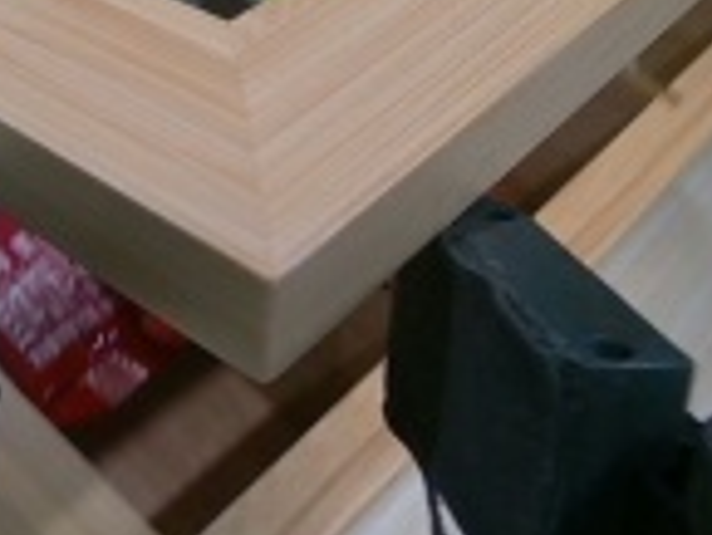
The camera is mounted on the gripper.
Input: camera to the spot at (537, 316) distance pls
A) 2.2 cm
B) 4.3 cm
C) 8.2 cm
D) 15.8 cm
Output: C
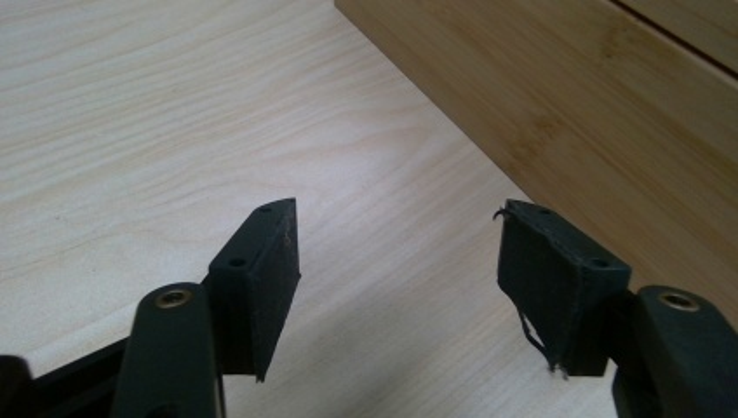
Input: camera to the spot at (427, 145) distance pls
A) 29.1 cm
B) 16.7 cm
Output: B
